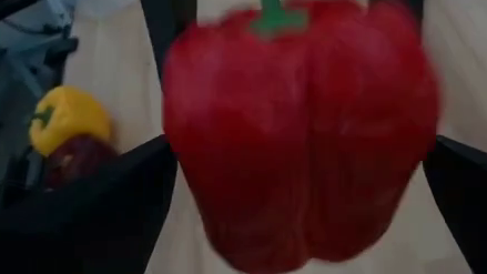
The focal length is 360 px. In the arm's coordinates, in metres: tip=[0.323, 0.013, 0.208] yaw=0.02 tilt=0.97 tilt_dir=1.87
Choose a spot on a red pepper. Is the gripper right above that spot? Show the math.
Red pepper: at (301, 87)
Going straight down, the gripper lands at: (305, 149)
Offset right in the picture ≈ 0.010 m
Offset up in the picture ≈ 0.000 m
Picture right, in the arm's axes = (cos(yaw), sin(yaw)) = (cos(0.02), sin(0.02)) = (1.000, 0.020)
Picture up, in the arm's axes = (-sin(yaw), cos(yaw)) = (-0.020, 1.000)
Move = offset right × picture right + offset up × picture up = 0.010 × (1.000, 0.020) + 0.000 × (-0.020, 1.000) = (0.010, 0.000) m
Target = tip + move = (0.323, 0.013) + (0.010, 0.000) = (0.333, 0.013) m
Length of the move = √(0.010² + 0.000²) = 0.010 m
Lined up (within 0.02 m)? 0.010 < 0.02, so yes
